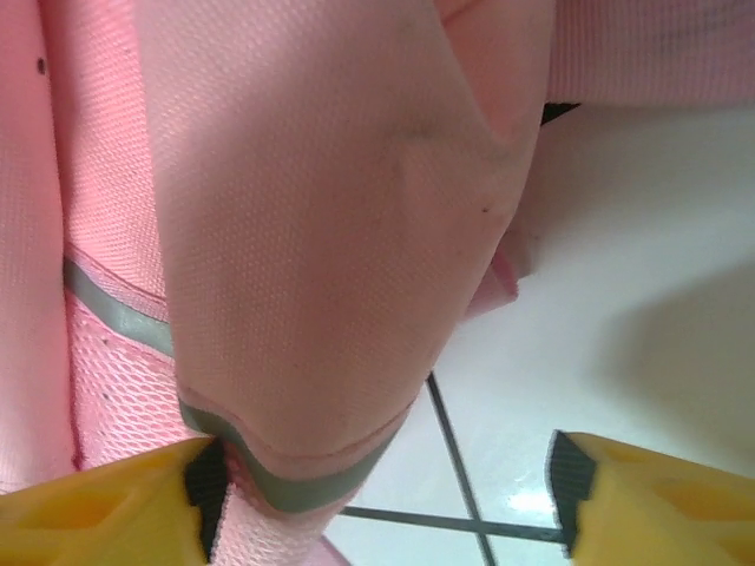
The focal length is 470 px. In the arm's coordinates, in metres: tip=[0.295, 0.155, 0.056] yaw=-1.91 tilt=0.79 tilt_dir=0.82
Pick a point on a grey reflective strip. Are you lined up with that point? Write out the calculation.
Grey reflective strip: pixel (301, 487)
Going straight down, the gripper lands at: (387, 459)
Gap right in the image ≈ -0.010 m
Gap up in the image ≈ -0.002 m
Image right, in the arm's axes = (cos(yaw), sin(yaw)) = (cos(-1.91), sin(-1.91)) = (-0.333, -0.943)
Image up, in the arm's axes = (-sin(yaw), cos(yaw)) = (0.943, -0.333)
Move = gap right * image right + gap up * image up = -0.010 * (-0.333, -0.943) + (-0.002) * (0.943, -0.333) = (0.001, 0.010) m
New position = tip + move = (0.295, 0.155) + (0.001, 0.010) = (0.296, 0.165) m
Distance to move = sqrt(0.001^2 + 0.010^2) = 0.010 m
Lined up (within 0.02 m)? 0.010 < 0.02, so yes
